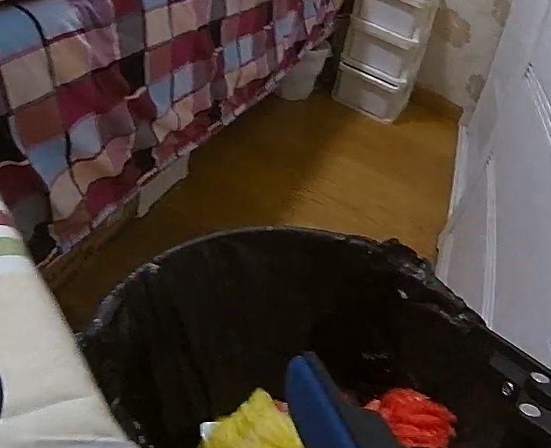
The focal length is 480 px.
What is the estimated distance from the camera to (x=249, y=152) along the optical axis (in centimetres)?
144.7

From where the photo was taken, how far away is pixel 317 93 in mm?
1881

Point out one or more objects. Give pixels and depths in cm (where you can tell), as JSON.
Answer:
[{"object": "red foam net", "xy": [412, 411]}, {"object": "black-lined trash bin", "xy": [262, 258], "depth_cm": 33.1}, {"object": "yellow foam net", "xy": [258, 442]}]

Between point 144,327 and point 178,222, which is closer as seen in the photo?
point 144,327

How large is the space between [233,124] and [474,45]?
3.778 ft

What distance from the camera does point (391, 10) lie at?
1595 millimetres

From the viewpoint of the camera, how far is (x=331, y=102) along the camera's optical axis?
72.83 inches

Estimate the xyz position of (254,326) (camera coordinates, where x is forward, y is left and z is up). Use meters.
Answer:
(0.341, 0.014, -0.073)

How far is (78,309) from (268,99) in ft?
3.644

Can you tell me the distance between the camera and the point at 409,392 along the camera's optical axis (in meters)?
0.309

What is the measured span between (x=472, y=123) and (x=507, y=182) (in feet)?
3.605

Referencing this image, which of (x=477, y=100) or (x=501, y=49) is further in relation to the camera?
(x=477, y=100)

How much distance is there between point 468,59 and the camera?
74.58 inches

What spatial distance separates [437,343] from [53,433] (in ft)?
0.890

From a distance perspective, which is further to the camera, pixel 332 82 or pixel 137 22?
pixel 332 82

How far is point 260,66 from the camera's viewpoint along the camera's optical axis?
3.612 ft

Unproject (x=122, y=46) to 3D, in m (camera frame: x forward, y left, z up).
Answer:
(0.608, 0.199, 0.247)

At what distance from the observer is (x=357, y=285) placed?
1.139ft
